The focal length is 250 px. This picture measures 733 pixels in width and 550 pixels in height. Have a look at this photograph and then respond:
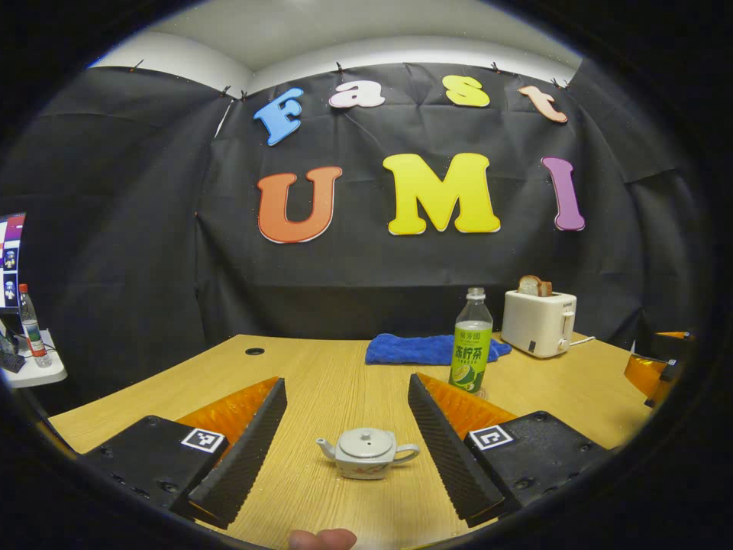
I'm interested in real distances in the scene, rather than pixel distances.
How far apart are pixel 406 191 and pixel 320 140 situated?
421mm

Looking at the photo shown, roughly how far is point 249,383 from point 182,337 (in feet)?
1.643

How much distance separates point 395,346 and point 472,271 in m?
0.325

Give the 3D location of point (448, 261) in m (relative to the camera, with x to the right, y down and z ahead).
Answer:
(0.235, -0.044, 0.671)

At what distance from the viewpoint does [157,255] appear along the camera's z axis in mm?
601

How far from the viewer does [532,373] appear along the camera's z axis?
37.1 cm

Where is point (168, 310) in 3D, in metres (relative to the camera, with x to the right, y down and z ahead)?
(-0.672, 0.133, 0.623)

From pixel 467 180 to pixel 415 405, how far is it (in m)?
0.750

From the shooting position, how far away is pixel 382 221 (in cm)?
71.1

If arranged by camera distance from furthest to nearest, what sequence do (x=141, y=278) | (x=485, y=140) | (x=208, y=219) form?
(x=208, y=219) → (x=485, y=140) → (x=141, y=278)

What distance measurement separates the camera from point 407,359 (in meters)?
0.513

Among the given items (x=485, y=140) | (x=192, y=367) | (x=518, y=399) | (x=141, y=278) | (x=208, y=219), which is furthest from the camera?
(x=208, y=219)

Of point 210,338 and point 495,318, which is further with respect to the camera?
point 210,338

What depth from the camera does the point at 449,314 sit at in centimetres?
67.2

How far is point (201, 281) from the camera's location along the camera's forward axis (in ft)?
2.457

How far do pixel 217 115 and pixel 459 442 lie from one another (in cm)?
144.1

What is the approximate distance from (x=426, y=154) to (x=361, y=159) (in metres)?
0.219

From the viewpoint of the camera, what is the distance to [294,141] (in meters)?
0.811

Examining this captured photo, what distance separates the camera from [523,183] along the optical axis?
2.089 feet

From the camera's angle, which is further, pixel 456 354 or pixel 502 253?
pixel 502 253

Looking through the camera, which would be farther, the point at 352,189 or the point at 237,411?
the point at 352,189

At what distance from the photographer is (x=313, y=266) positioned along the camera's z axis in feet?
2.381

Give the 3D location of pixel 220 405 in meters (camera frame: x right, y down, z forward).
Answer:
(-0.070, 0.072, 0.087)
